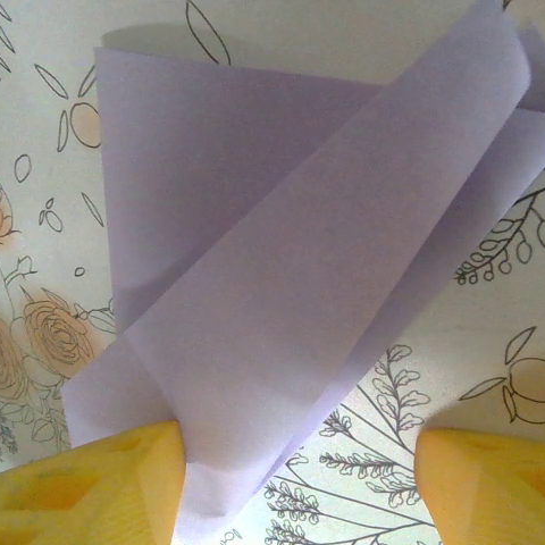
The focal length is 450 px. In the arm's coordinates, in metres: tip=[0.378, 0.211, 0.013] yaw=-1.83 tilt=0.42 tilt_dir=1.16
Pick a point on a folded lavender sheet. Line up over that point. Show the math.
Folded lavender sheet: at (279, 295)
Spot straight below the gripper: (314, 434)
Error right in the picture ~ -0.005 m
Error up in the picture ~ 0.034 m
Picture right, in the arm's axes = (cos(yaw), sin(yaw)) = (cos(-1.83), sin(-1.83)) = (-0.256, -0.967)
Picture up, in the arm's axes = (-sin(yaw), cos(yaw)) = (0.967, -0.256)
Move = error right * picture right + error up * picture up = -0.005 * (-0.256, -0.967) + 0.034 * (0.967, -0.256) = (0.034, -0.004) m
New position = tip + move = (0.378, 0.211) + (0.034, -0.004) = (0.412, 0.207) m
Length of the move = sqrt(0.034**2 + (-0.004)**2) = 0.034 m
Already lined up (within 0.02 m)? 0.034 >= 0.02, so no
